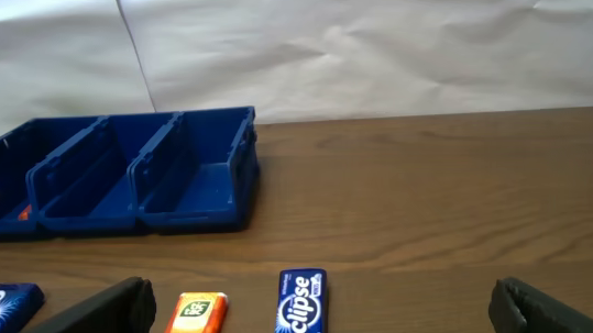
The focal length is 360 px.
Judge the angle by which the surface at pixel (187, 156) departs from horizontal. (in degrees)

86

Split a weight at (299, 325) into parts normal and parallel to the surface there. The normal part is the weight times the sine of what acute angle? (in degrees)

86

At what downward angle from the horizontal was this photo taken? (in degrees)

30

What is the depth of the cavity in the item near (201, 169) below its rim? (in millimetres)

78

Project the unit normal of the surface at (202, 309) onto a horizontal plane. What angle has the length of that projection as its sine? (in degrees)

2

